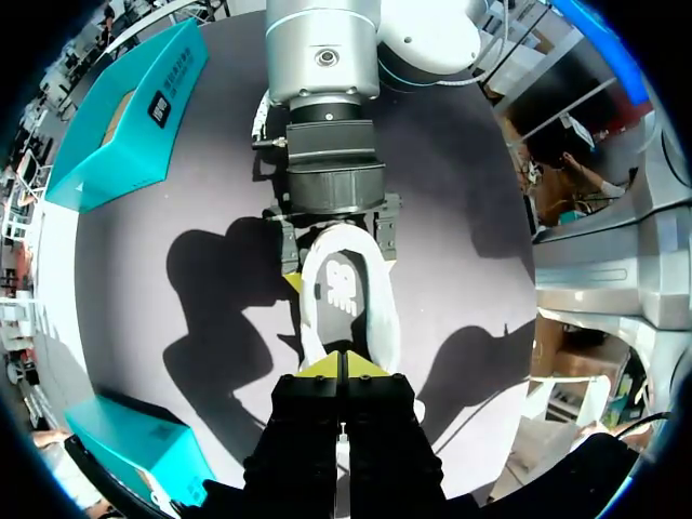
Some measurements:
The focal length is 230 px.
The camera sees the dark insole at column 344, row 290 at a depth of 250 mm.
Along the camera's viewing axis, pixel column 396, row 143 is 313 mm out.
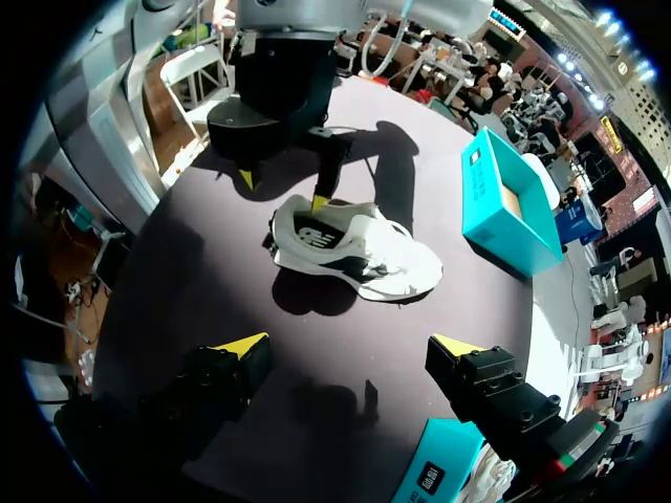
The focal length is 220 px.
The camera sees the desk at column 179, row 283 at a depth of 284 mm.
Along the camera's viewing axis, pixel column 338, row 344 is 326 mm out.
